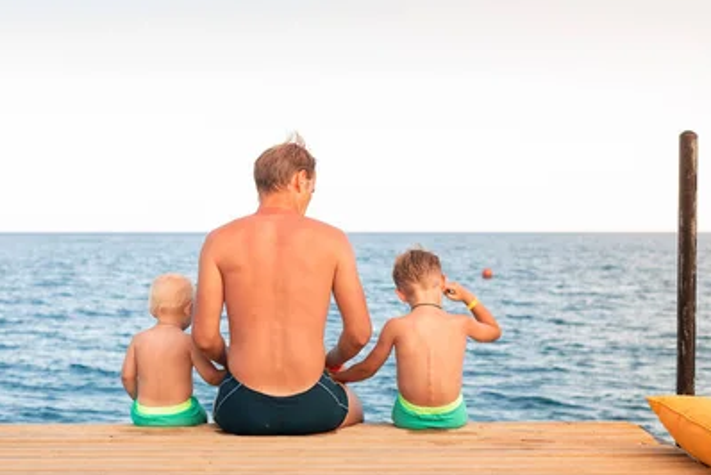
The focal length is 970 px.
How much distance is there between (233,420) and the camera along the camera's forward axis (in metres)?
4.57

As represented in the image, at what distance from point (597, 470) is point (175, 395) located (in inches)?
82.6

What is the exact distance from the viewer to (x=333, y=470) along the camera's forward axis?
3.91 meters

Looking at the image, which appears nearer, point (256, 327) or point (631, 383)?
point (256, 327)

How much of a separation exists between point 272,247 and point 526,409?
14.7m

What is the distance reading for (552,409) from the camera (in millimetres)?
18021

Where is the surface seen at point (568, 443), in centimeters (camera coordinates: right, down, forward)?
(100, 97, 457)

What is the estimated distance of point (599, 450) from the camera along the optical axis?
440 centimetres

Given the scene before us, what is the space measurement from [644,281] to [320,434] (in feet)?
171

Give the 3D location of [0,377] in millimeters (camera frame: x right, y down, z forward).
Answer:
(-7977, 3157, 21446)

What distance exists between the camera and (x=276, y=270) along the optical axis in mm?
4394

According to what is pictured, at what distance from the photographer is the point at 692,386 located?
17.9ft

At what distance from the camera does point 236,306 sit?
4.43m

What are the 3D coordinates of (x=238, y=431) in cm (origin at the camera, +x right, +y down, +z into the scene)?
(-56, 93, 460)

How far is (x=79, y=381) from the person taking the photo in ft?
68.7

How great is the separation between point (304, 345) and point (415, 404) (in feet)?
2.52

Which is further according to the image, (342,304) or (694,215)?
(694,215)

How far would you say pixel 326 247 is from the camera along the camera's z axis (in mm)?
4389

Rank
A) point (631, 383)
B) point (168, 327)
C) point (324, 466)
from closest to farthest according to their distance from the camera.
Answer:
point (324, 466) < point (168, 327) < point (631, 383)

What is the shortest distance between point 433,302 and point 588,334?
25440mm

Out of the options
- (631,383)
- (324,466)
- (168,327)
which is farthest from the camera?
(631,383)

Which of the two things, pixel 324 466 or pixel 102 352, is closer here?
pixel 324 466

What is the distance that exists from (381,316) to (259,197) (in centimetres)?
3033
